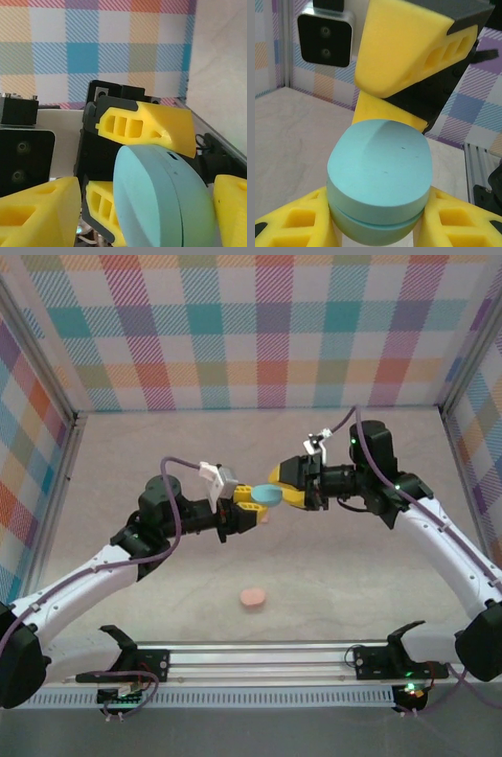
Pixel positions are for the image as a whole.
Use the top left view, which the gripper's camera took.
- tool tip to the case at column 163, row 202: 1.1 cm
